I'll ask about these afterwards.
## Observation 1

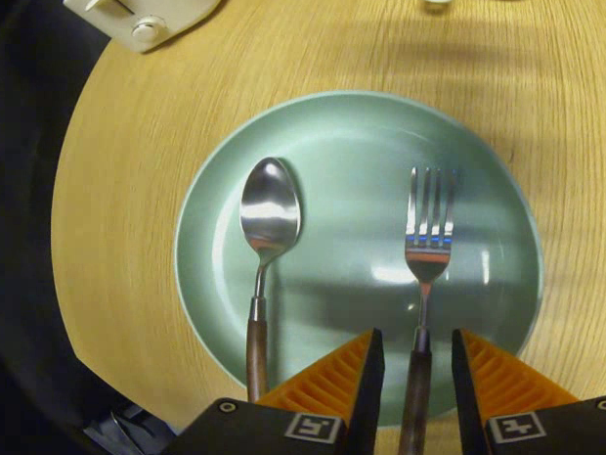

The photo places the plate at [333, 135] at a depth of 0.18 m.
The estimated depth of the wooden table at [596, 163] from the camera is 0.13 m.
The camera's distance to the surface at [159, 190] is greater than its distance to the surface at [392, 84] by 0.08 m.
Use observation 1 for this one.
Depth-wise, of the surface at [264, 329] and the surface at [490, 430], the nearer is the surface at [490, 430].
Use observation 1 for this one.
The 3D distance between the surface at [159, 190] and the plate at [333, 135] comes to 0.17 m.
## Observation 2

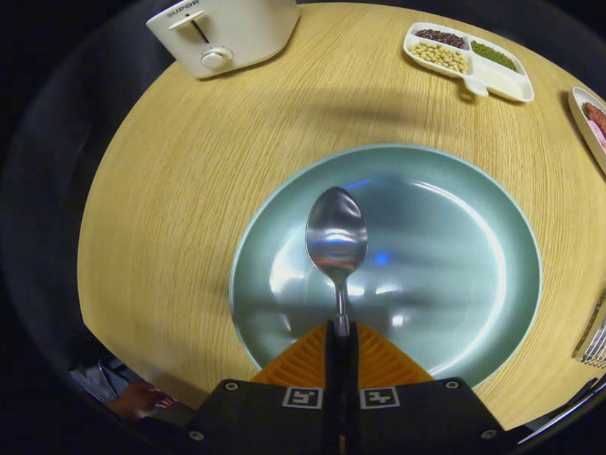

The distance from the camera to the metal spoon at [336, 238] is 0.15 m.
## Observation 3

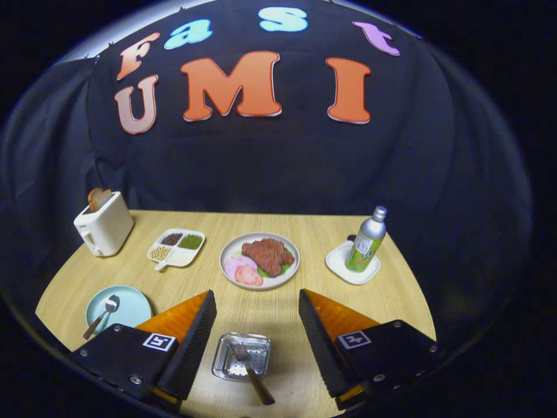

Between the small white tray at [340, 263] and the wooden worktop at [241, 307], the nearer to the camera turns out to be the wooden worktop.
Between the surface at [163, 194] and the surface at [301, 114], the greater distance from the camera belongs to the surface at [163, 194].
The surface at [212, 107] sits 0.55 m from the camera.
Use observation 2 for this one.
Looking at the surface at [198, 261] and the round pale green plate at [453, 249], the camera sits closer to the round pale green plate at [453, 249].
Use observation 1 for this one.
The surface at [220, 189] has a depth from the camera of 0.20 m.
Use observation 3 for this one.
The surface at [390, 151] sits 0.58 m from the camera.
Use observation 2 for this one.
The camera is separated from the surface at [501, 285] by 0.12 m.
